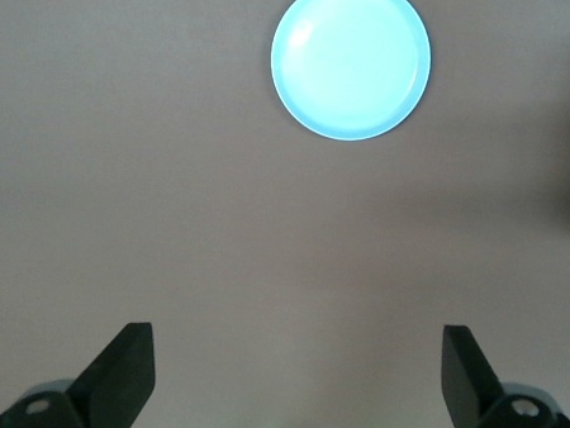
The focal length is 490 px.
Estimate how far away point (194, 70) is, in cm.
60.0
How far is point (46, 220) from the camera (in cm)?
65.0
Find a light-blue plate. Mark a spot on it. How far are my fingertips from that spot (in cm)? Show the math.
Where the fingertips would meet: pixel (297, 353), depth ≈ 16.4 cm
Light-blue plate: pixel (351, 51), depth ≈ 58.1 cm
Ahead = object depth − fingertip depth = 58.1 − 16.4 = 41.7 cm
Right of the fingertips ≈ 3.8 cm
Down from the fingertips ≈ -20.0 cm
Straight-line distance = √(ahead² + right² + down²) = √(41.7² + 3.8² + (-20.0)²) = 46.4 cm
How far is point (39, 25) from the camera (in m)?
0.597
